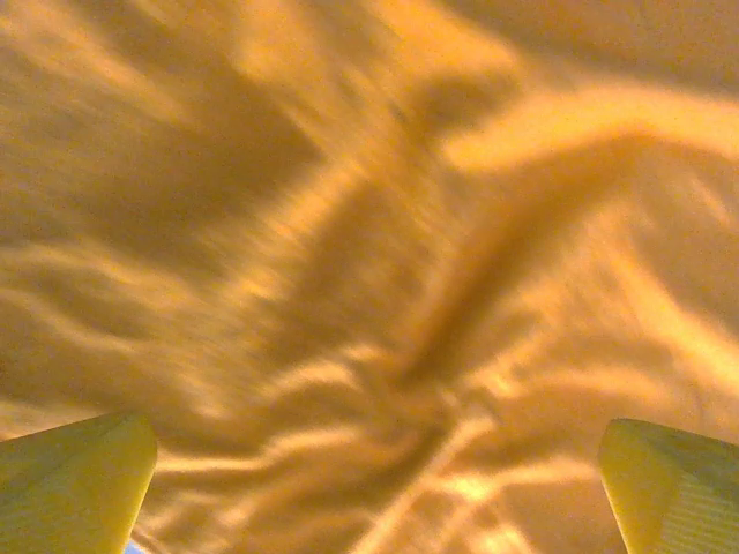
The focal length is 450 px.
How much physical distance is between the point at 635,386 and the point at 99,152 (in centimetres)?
23.0

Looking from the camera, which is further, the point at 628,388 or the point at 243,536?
the point at 628,388

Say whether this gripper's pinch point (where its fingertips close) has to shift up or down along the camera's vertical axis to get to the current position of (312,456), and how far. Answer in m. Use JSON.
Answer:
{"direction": "down", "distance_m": 0.029}

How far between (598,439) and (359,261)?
13.7cm

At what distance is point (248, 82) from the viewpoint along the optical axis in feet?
0.468

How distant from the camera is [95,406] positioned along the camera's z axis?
5.37 inches

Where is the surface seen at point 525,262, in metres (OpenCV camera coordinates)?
(0.062, -0.006, 0.179)

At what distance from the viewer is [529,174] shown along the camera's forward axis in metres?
0.176

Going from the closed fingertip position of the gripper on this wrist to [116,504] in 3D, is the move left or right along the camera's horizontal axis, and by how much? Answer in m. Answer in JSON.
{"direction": "left", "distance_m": 0.048}

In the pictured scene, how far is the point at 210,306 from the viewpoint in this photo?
14.5 centimetres

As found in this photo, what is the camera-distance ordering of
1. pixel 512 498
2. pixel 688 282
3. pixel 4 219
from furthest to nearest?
pixel 688 282, pixel 512 498, pixel 4 219

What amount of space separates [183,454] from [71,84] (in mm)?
117

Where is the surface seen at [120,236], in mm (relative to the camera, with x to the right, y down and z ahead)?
(-75, -12, 135)

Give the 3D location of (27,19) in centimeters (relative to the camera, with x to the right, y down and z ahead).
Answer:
(-9.5, -7.2, 12.4)

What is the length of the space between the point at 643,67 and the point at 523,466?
0.177 meters

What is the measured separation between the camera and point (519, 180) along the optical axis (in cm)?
17.5

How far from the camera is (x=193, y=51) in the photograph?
137 millimetres

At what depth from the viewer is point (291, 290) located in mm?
152

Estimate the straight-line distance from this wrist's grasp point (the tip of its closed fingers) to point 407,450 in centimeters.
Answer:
8.4

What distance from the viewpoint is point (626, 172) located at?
0.626ft

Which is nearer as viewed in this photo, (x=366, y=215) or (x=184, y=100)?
(x=184, y=100)

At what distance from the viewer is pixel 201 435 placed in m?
0.147

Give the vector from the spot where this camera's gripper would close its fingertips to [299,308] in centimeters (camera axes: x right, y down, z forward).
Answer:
(-2.5, -2.3, 6.0)

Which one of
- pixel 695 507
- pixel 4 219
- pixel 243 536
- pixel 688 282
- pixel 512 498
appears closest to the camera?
pixel 695 507

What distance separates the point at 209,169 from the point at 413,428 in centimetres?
11.7

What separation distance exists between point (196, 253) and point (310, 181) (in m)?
0.043
